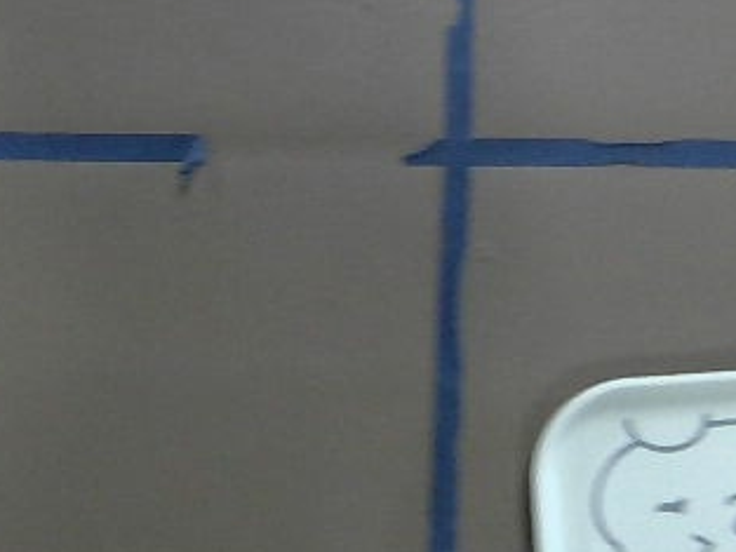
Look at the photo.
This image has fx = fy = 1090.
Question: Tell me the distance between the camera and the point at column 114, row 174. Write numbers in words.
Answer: thirty-eight centimetres

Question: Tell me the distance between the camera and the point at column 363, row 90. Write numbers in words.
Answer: thirty-eight centimetres

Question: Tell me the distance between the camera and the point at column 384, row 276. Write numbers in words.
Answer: thirty-eight centimetres

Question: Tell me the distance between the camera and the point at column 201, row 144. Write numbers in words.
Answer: thirty-eight centimetres

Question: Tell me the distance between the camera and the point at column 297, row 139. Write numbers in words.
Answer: thirty-eight centimetres

